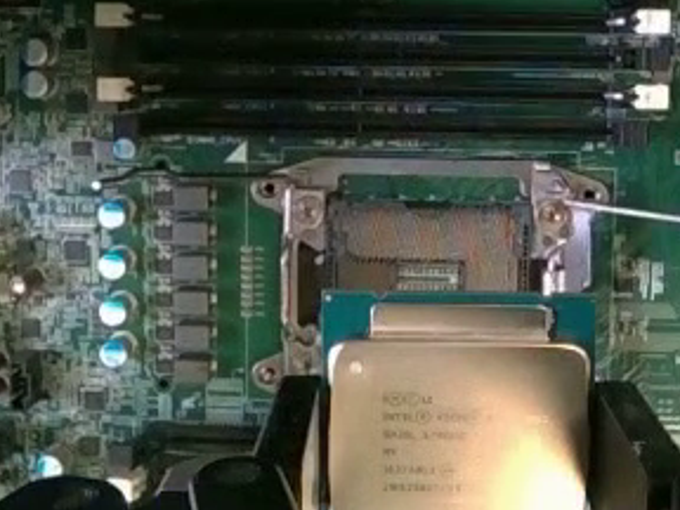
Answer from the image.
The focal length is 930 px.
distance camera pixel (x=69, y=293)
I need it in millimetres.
The distance from the camera to pixel (x=69, y=293) is 292 mm.
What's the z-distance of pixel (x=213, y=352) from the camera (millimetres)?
Measured from the camera, pixel (x=213, y=352) is 289 mm away.
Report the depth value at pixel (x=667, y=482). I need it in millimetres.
Looking through the camera, pixel (x=667, y=482) is about 114 mm away.
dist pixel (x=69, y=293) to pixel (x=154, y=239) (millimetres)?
Pixel (x=69, y=293) and pixel (x=154, y=239) are 32 mm apart.
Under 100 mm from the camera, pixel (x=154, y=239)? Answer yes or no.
no
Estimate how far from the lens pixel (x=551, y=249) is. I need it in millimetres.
Pixel (x=551, y=249) has a depth from the camera of 267 mm.
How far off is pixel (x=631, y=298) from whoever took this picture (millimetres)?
From the viewpoint of this photo, pixel (x=631, y=298) is 274 mm away.
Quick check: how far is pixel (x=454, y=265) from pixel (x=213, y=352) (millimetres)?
From pixel (x=454, y=265) to pixel (x=213, y=352) it is 78 mm.
